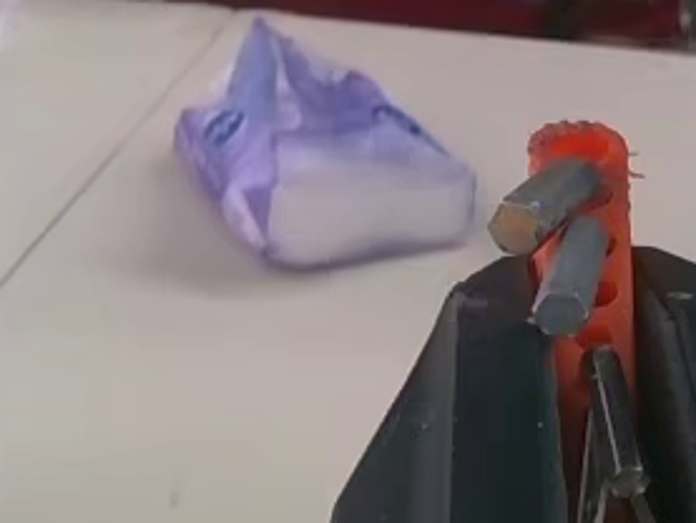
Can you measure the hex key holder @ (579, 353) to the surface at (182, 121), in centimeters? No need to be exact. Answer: ~39 centimeters
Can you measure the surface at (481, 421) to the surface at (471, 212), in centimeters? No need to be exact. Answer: ~36 centimeters
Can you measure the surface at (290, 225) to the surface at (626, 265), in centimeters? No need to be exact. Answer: ~31 centimeters
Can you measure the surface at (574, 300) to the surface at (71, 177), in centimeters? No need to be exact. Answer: ~42 centimeters
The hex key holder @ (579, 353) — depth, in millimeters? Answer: ~77 millimeters
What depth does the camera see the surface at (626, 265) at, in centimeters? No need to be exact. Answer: ~8 centimeters
